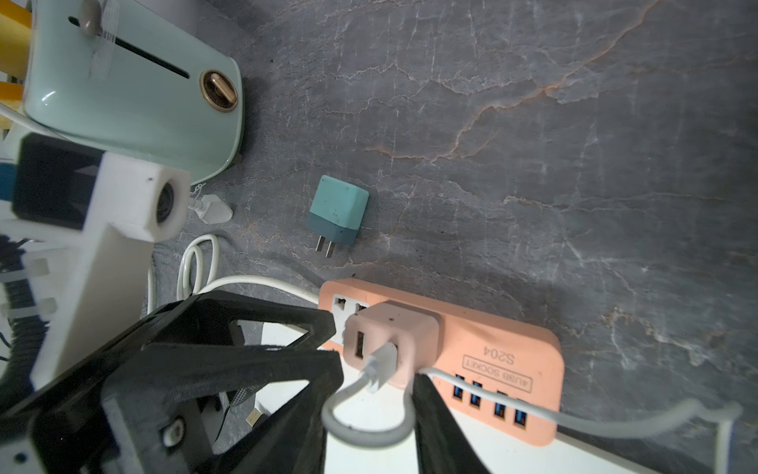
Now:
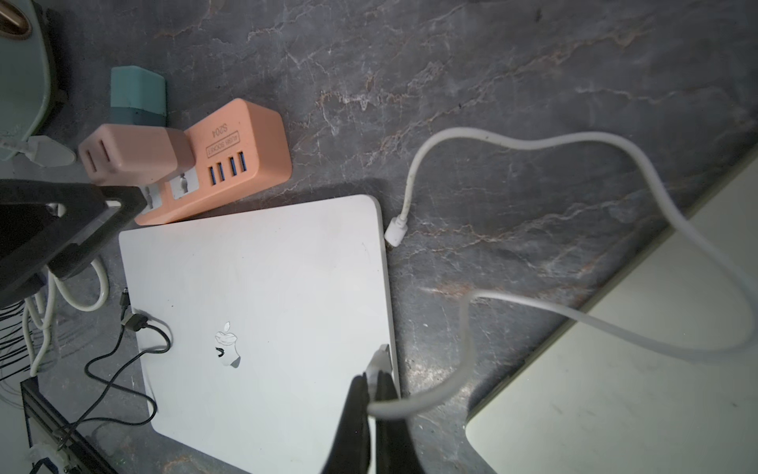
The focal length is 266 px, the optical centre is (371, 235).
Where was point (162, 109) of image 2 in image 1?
[358, 224]
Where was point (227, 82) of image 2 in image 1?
[457, 232]
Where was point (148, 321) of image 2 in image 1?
hidden
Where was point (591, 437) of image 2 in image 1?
out of view
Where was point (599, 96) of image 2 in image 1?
out of view
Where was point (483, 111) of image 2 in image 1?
out of view
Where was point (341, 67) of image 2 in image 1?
[661, 295]
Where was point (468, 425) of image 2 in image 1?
out of view
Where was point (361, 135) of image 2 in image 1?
[681, 393]
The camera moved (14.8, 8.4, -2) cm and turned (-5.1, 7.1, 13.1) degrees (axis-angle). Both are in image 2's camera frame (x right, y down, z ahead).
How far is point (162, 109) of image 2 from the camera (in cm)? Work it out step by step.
Match in image 1: (358, 224)
Lens distortion: small, but non-square pixels can throw off triangulation
Depth ≈ 24.1 cm
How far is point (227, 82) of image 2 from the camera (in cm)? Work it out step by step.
Match in image 1: (457, 232)
Lens distortion: small, but non-square pixels can throw off triangulation
Depth ≈ 21.2 cm
